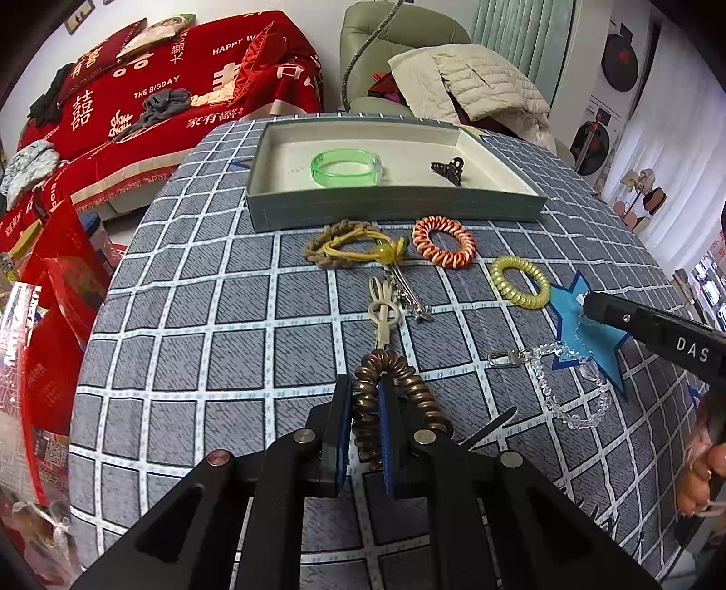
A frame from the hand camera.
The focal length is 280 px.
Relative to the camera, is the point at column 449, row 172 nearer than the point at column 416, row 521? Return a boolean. false
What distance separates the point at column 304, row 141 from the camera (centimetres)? 32.6 centimeters
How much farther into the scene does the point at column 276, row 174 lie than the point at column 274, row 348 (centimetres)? 11.2 centimeters
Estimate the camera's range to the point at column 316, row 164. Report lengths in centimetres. 25.3 centimeters
